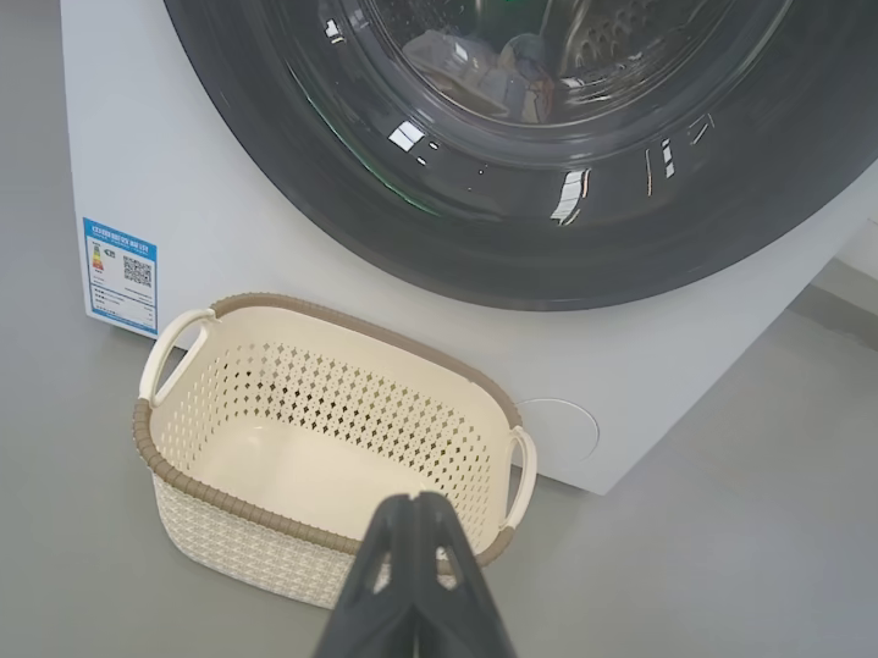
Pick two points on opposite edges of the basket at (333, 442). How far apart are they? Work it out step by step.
Physical span ≈ 23.1 cm
Edge pixels: (278, 594), (375, 328)
Span in pixels = √((375 − 278)² + (594 − 328)²) = 283 px
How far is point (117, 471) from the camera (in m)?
0.493
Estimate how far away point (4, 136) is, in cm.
72.5
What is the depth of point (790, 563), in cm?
70.1
